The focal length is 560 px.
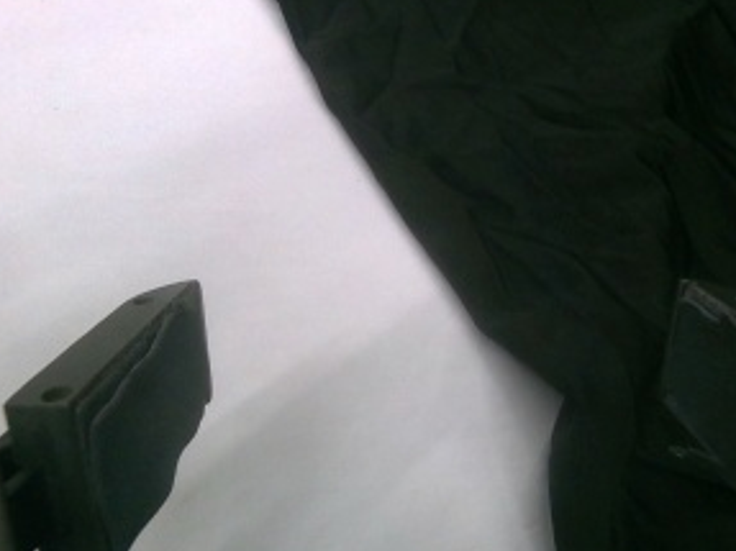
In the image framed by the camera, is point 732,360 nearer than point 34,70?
Yes

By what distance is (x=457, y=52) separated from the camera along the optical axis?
19.9 cm

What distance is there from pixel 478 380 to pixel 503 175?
0.226 feet

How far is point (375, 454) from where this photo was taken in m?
0.129

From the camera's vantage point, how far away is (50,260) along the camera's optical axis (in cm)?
14.2

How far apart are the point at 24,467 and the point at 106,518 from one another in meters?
0.011

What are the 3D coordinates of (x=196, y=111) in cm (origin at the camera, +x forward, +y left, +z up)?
(17.3, 5.3, 5.1)

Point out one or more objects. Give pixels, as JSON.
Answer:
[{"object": "black cloth", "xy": [634, 121]}]

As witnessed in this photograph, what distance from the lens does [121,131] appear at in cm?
16.5

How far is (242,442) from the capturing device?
12.7 centimetres

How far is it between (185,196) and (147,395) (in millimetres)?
92

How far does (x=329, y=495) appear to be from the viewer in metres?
0.123

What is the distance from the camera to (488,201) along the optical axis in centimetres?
17.0

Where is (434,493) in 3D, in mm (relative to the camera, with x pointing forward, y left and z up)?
(126, -15, -50)

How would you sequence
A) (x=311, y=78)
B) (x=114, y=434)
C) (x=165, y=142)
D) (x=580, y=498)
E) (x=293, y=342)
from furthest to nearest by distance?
(x=311, y=78), (x=165, y=142), (x=293, y=342), (x=580, y=498), (x=114, y=434)

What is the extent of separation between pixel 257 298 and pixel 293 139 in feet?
0.183

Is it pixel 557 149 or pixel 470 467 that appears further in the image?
pixel 557 149

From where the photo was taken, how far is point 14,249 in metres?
0.142
